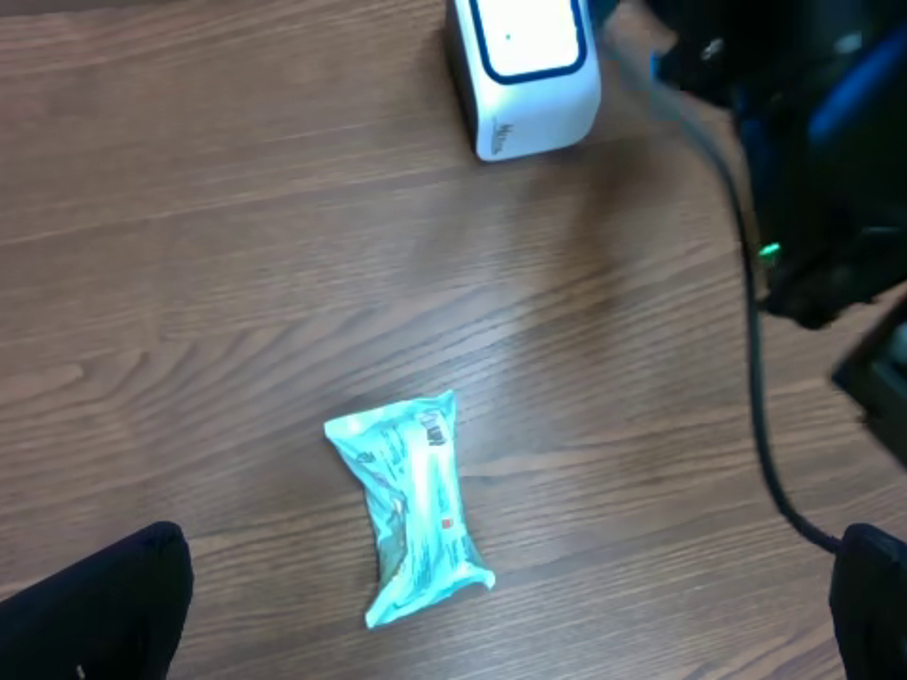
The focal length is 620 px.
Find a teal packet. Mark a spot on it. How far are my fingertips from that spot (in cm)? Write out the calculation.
Where the fingertips would meet: pixel (495, 559), depth: about 9.5 cm
Teal packet: pixel (395, 441), depth: about 37.8 cm
Ahead = object depth - fingertip depth = 37.8 - 9.5 = 28.3 cm
Right of the fingertips: about -6.4 cm
Down from the fingertips: about 2.7 cm
Total distance = sqrt(ahead^2 + right^2 + down^2) = sqrt(28.3^2 + (-6.4)^2 + 2.7^2) = 29.1 cm
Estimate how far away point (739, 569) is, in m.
0.424
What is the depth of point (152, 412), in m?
0.388
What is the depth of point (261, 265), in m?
0.417
